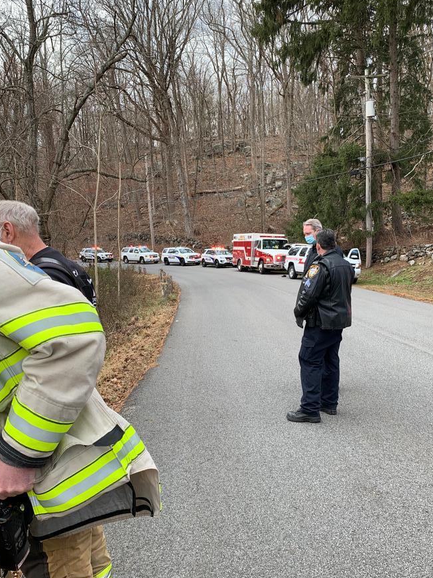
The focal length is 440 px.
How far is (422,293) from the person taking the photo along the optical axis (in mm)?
16251

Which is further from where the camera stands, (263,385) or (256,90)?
(256,90)

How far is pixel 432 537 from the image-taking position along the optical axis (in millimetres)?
2651

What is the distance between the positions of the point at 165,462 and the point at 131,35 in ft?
38.3

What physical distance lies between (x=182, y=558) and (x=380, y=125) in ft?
93.3

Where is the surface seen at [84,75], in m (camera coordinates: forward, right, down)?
(12.35, -3.72, -6.00)

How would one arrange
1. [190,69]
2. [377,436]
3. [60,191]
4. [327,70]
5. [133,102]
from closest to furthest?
[377,436], [60,191], [133,102], [327,70], [190,69]

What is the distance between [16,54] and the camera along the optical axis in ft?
33.8

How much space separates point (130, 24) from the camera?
11318 millimetres

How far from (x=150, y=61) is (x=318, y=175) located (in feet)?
38.8

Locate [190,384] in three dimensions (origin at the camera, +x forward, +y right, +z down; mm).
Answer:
(5920, -353, 1303)

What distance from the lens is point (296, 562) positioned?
2.45m

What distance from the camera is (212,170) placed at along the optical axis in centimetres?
5331

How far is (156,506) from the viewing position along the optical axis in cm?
172

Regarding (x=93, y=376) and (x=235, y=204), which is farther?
(x=235, y=204)

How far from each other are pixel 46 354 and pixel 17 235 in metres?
1.11

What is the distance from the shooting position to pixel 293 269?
23.3 meters

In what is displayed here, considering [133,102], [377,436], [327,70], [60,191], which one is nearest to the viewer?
[377,436]

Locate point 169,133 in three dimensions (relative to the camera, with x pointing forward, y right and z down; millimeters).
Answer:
(34058, -3664, -12056)

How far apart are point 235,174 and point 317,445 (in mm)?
49002

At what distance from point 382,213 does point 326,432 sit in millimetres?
21921

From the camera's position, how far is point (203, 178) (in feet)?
172

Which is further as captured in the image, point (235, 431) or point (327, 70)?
point (327, 70)
